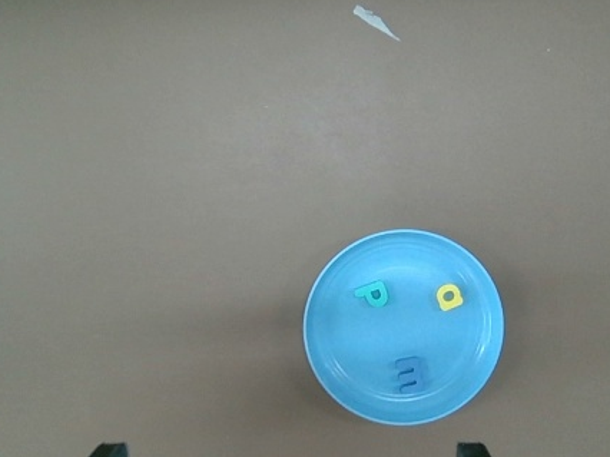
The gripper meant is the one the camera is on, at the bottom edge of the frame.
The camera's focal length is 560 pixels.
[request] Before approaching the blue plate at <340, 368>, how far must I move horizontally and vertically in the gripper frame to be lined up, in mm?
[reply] right 20 mm / down 98 mm
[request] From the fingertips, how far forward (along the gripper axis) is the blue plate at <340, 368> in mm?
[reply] 392 mm
